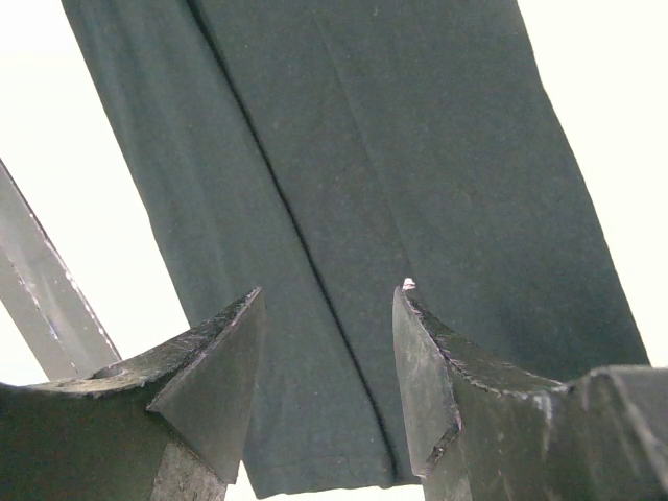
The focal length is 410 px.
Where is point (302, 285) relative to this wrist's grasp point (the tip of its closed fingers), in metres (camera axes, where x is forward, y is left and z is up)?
(0.138, 0.023, -0.007)

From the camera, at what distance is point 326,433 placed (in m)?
0.304

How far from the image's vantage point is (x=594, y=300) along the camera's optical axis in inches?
8.39

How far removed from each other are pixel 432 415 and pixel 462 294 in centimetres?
16.8

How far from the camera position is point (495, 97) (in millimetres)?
216

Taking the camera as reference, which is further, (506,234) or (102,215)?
(102,215)

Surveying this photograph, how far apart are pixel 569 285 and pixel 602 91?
0.098 m

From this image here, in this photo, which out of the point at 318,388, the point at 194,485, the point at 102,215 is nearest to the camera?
the point at 194,485

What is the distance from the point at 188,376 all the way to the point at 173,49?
29.2 centimetres

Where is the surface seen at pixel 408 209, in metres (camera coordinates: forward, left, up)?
(0.246, -0.040, 0.023)

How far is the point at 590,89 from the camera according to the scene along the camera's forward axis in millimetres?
200

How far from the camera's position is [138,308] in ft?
1.198

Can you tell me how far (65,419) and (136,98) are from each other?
332 mm

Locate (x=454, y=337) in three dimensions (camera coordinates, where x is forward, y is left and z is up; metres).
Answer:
(0.099, -0.027, -0.021)

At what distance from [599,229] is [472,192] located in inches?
2.59

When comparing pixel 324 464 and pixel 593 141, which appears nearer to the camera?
pixel 593 141

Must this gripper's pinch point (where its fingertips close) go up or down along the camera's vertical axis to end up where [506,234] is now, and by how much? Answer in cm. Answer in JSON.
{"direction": "up", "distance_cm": 2.6}

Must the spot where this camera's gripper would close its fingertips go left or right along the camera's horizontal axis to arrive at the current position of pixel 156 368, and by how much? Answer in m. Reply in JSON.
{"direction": "left", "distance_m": 0.030}

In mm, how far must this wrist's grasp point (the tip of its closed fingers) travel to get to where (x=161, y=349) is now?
67

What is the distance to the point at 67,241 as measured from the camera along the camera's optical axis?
1.284 ft

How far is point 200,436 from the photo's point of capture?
0.272 ft

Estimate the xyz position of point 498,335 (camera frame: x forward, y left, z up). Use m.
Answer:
(0.236, -0.090, -0.050)

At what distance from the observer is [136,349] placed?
37.7cm

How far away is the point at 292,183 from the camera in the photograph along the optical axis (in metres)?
0.276

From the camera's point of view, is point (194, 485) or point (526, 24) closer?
point (194, 485)

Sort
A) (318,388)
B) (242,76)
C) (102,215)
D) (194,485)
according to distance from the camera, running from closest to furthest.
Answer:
1. (194,485)
2. (242,76)
3. (318,388)
4. (102,215)

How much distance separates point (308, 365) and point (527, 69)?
23.2cm
